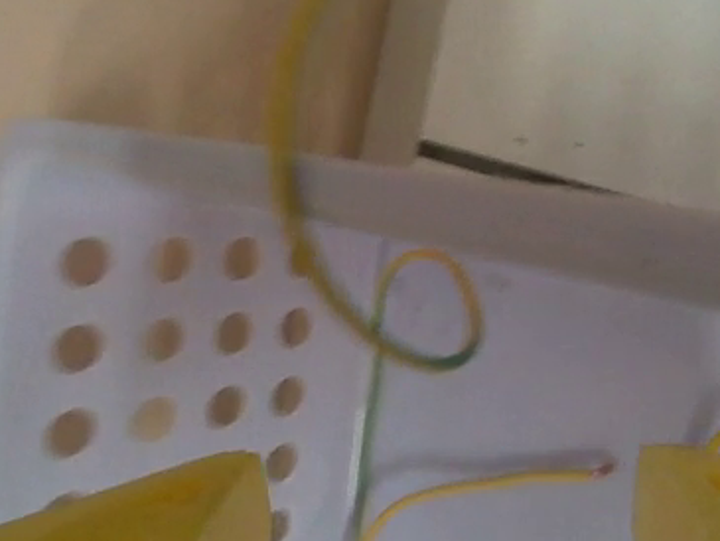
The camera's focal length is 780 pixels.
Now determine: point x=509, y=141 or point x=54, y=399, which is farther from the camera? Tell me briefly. The more distant is point x=509, y=141.
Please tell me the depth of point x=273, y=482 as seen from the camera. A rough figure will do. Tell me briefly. 16 centimetres or so.
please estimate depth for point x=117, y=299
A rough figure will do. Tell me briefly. The depth is 13 centimetres.
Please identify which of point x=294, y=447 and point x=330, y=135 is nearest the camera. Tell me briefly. Point x=294, y=447 sits closer.
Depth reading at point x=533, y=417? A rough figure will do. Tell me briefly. It's 15 centimetres away.
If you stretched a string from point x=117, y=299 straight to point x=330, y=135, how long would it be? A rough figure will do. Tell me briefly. Around 9 centimetres, point to point.
